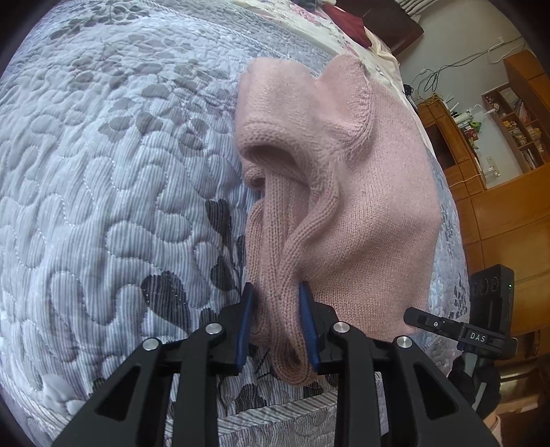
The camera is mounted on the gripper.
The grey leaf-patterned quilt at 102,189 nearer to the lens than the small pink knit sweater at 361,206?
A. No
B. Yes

B

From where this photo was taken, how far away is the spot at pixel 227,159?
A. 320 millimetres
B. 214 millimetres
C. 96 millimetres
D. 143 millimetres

D

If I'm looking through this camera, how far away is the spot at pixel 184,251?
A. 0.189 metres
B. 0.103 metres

B

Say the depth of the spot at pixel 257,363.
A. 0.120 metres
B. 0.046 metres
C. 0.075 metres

A

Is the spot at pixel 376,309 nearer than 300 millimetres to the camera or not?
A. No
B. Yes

B

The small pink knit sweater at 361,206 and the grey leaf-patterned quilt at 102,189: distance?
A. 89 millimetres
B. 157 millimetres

B

